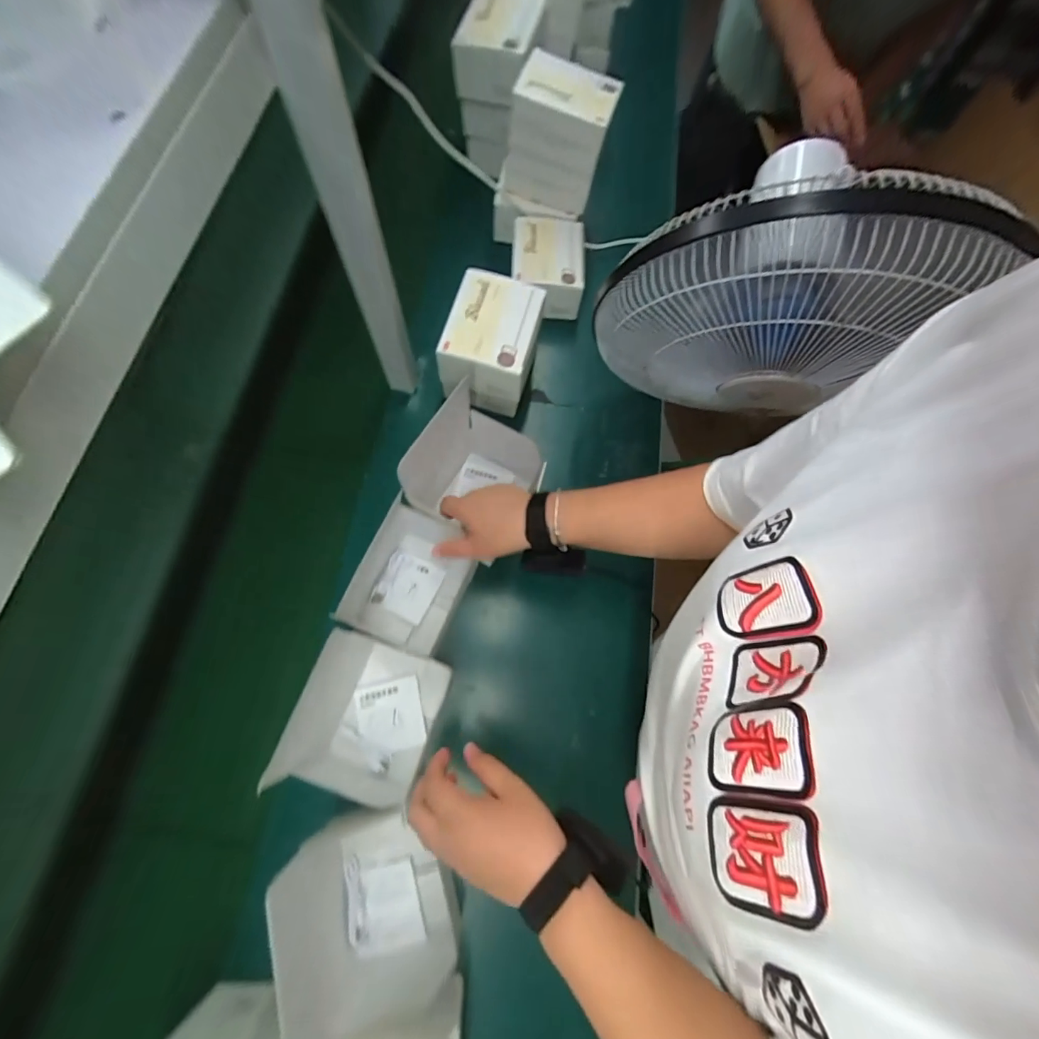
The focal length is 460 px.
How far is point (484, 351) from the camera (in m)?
0.626
